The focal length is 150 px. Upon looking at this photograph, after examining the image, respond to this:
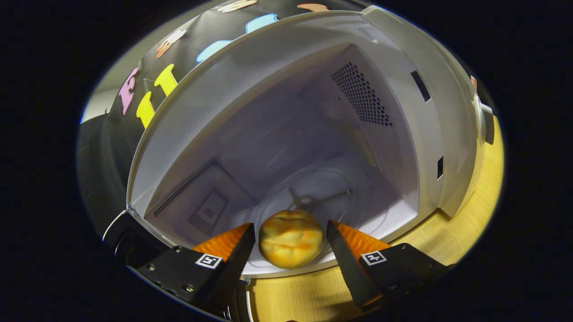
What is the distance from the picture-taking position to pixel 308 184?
0.235 m

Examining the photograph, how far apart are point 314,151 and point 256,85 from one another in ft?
0.687

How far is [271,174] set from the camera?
288 mm

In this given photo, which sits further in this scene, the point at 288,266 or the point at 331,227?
the point at 331,227

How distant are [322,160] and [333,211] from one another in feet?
0.389

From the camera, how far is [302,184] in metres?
0.244

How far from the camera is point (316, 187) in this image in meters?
0.218

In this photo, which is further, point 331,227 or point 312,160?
point 312,160

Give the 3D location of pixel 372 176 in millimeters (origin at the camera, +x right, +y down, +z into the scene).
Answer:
(103, 14, 164)

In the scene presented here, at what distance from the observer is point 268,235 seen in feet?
0.381

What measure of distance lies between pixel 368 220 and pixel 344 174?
0.299 ft

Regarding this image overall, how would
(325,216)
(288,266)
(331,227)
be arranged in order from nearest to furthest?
1. (288,266)
2. (331,227)
3. (325,216)

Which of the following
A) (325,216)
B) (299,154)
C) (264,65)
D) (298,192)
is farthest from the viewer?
(299,154)

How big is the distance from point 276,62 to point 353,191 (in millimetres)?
172

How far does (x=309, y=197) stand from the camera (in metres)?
0.211

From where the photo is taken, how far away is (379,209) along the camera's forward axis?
0.414 feet

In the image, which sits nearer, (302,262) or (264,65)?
(264,65)

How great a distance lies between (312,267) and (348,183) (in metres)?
0.130

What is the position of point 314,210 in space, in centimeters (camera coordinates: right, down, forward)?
(3.1, 6.7, 18.5)

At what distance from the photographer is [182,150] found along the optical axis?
7.4 cm

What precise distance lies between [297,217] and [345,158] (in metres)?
0.142

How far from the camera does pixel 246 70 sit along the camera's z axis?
0.055 meters

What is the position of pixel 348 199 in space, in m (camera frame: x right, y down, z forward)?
(0.071, 0.046, 0.165)
